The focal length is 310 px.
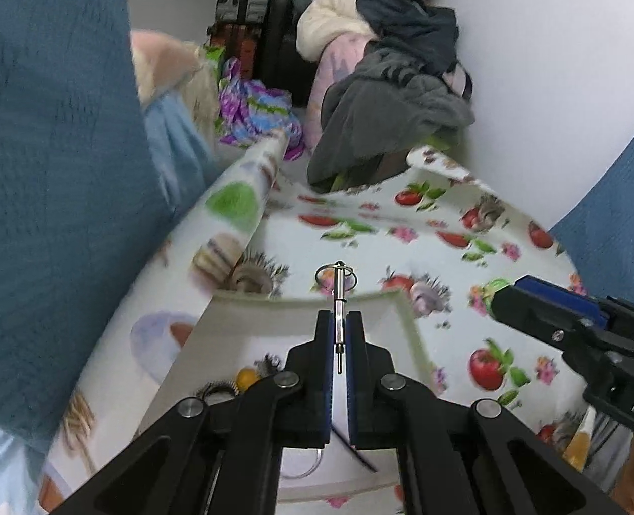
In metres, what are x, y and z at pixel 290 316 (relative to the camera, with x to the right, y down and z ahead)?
(-0.026, 0.056, 0.292)

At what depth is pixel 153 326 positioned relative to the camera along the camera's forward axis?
20.1cm

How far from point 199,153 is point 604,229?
77.4cm

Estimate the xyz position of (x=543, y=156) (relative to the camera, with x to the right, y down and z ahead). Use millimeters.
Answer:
(575, -254, 600)

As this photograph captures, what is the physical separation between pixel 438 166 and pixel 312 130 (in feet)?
2.341

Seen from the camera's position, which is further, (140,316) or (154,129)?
(154,129)

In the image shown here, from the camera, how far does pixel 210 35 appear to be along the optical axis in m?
1.147

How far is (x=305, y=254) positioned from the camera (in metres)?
0.424

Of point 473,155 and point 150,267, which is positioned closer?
point 150,267

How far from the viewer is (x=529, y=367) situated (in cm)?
37.8

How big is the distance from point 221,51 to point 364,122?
2.716 ft

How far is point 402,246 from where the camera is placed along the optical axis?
1.524 ft

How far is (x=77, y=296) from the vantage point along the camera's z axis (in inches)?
7.93

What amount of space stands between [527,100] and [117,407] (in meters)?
1.001

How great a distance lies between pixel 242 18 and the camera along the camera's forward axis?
3.625ft

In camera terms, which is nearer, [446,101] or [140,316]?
[140,316]

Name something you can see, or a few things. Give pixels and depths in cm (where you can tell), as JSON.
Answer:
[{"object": "fruit-print tablecloth", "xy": [487, 231]}, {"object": "ring", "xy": [336, 291]}, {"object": "shallow white tray", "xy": [407, 327], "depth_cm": 27.6}]

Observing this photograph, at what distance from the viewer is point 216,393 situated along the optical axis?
28.6cm
